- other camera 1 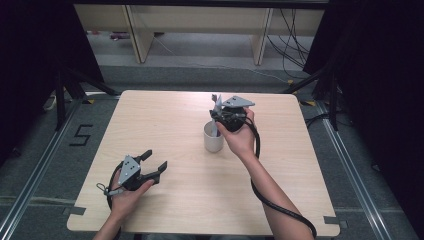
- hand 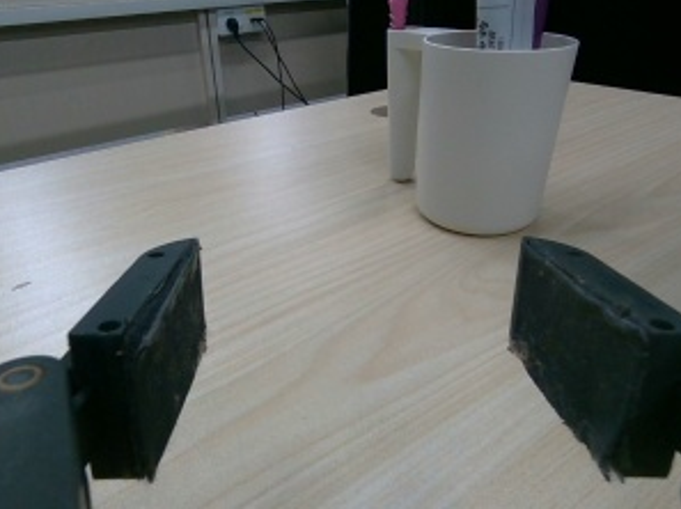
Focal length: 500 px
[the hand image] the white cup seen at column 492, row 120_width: 7 centimetres.
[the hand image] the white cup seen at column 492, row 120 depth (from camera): 24 centimetres.
